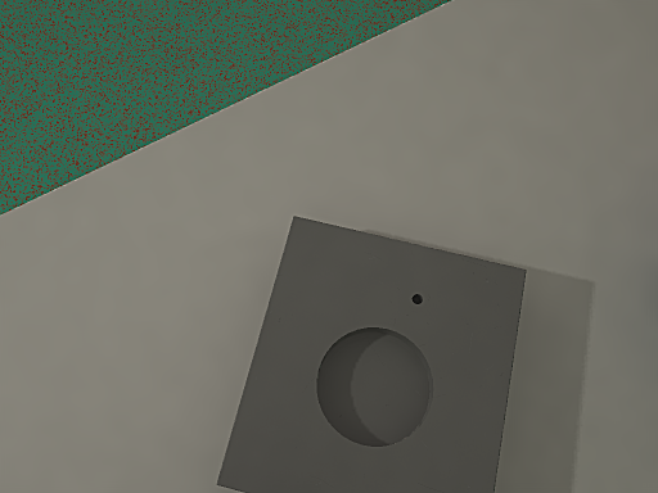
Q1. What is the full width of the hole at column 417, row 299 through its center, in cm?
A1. 0.5

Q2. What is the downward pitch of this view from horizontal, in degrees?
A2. 71

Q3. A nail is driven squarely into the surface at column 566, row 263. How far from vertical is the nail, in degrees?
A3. 0

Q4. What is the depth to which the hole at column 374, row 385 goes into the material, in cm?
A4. 1.0

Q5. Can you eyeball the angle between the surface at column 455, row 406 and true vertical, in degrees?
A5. 90

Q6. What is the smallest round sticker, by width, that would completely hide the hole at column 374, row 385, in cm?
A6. 5.0

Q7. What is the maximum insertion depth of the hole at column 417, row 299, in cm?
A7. 0.7

